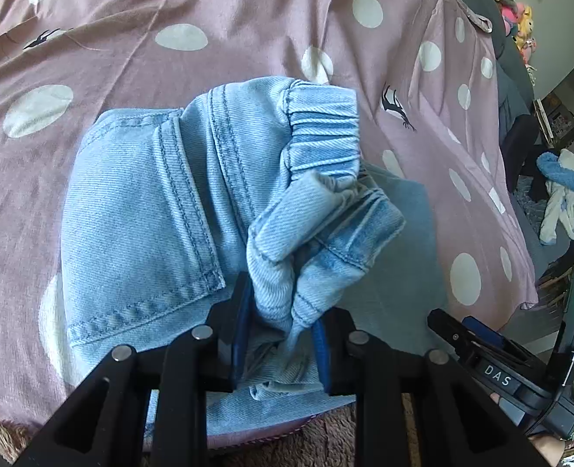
Operator: Identify whichever of the spot at pixel (178, 367) and the spot at pixel (455, 325) lies farther from the camera. Answer in JSON.
Robot: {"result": "spot at pixel (455, 325)"}
Operator: Does the gap between the lens and the spot at pixel (165, 325) exceed 5.2 inches? Answer in JSON.
Robot: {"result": false}
Operator: Would the spot at pixel (125, 252) be more than 2 inches from the camera in this shot? Answer in JSON.
Robot: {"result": true}
Operator: the depth at the spot at pixel (274, 297), in inches? A rough figure will do. Answer in JSON.
Robot: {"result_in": 4}
Operator: What's the spatial distance between the spot at pixel (165, 325) and the spot at pixel (235, 116), in inches? A rough figure will do. Answer in JSON.
Robot: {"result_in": 4}
Operator: Please report the distance between the lens and the spot at pixel (259, 151). Use inches. A rough figure will do. Answer in JSON.
Robot: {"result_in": 4}
Operator: How far off is the spot at pixel (259, 151) from the spot at pixel (455, 325), in inches? A rough figure will do. Answer in JSON.
Robot: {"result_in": 8}
Operator: how far away is the spot at pixel (235, 116) from the camera in this shot
Use inches. A rough figure will do. Answer in JSON.
Robot: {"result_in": 4}
